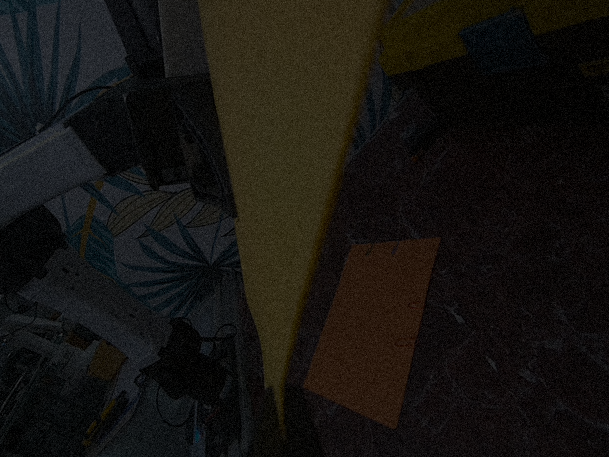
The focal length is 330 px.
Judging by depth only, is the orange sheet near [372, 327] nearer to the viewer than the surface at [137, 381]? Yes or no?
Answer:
yes
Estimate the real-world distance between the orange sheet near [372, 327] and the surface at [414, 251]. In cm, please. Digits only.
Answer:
11
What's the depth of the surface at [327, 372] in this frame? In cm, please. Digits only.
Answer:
44
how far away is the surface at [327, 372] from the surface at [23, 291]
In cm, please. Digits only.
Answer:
38
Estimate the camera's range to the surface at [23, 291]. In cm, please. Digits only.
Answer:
37
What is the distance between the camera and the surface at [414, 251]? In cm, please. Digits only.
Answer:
45
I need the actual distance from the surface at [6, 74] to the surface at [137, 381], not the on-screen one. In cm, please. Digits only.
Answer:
72
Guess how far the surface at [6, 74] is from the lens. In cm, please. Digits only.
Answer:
57
